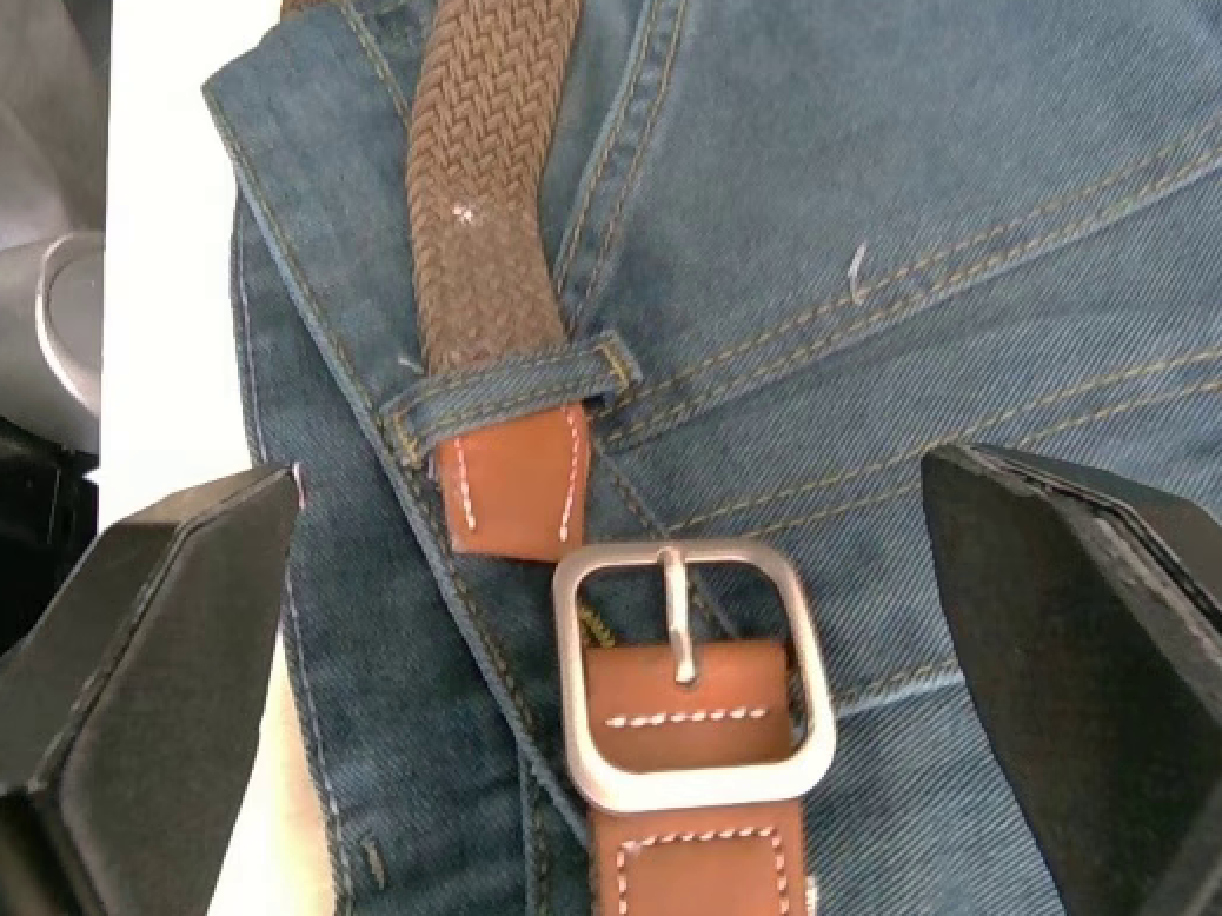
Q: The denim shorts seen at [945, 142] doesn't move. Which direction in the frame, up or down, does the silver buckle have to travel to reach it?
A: Up.
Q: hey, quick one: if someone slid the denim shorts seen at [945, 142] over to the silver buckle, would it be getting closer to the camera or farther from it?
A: Closer.
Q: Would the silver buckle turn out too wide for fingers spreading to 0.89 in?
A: Yes.
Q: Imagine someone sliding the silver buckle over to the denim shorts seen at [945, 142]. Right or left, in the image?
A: Right.
